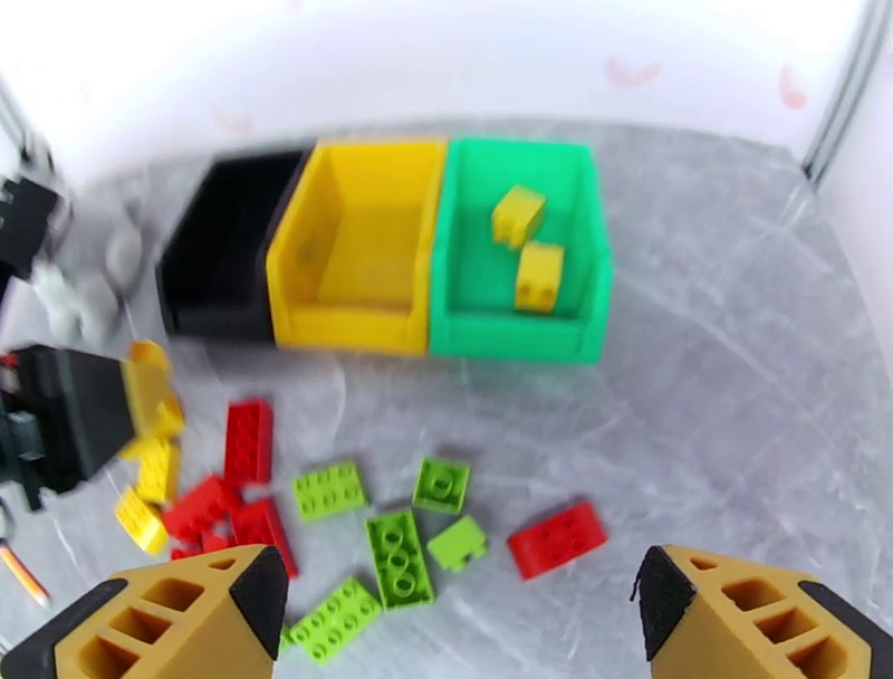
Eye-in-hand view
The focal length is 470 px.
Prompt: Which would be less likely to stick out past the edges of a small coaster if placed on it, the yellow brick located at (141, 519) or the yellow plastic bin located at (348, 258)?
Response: the yellow brick

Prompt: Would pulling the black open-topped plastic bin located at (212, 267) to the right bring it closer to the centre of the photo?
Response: yes

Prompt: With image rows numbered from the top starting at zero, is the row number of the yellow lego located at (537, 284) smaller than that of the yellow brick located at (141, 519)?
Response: yes

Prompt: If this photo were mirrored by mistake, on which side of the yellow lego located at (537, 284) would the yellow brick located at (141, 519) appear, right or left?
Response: right

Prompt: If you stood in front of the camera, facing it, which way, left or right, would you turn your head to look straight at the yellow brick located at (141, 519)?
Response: right

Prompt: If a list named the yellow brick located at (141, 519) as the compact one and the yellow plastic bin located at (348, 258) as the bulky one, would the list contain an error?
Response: no

